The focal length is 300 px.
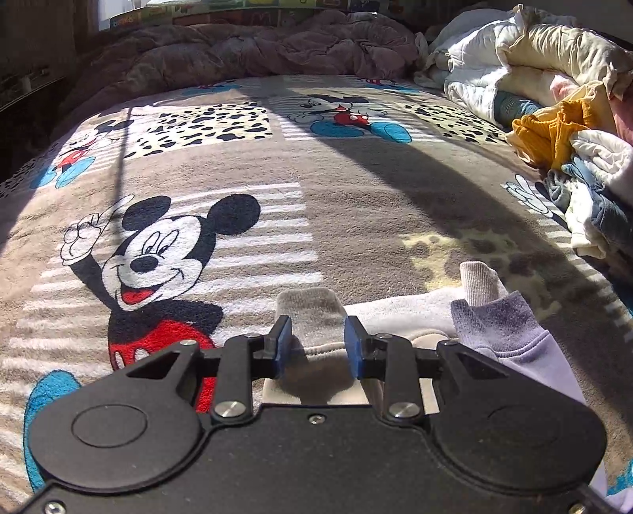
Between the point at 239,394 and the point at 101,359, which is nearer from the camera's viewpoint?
the point at 239,394

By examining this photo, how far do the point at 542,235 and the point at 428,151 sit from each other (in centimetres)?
23.0

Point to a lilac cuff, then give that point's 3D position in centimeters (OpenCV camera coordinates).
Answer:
(499, 320), at (12.9, 4.7, 17.8)

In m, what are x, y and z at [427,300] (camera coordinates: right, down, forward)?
(0.075, 0.032, 0.194)

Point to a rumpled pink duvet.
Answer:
[277,48]

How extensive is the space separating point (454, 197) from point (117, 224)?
398 mm

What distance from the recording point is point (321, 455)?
0.159ft

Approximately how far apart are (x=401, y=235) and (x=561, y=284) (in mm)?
188

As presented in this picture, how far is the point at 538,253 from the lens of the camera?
26.6 cm

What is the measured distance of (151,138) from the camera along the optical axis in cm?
47.9

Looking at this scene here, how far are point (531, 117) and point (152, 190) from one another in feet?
2.014

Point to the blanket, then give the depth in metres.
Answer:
(356,206), 0.300 metres

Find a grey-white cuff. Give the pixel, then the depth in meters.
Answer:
(309, 312), 0.179 meters

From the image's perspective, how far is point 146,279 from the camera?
0.711 feet

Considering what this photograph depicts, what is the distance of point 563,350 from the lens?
17.5 cm

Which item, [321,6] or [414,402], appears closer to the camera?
[414,402]

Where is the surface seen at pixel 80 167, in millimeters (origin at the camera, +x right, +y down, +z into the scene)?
(-452, -167, 407)

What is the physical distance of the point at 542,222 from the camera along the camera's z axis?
0.316 m

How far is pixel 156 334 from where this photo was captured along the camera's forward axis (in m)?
0.180

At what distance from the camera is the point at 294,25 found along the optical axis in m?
1.103

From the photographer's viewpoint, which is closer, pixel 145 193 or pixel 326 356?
pixel 326 356
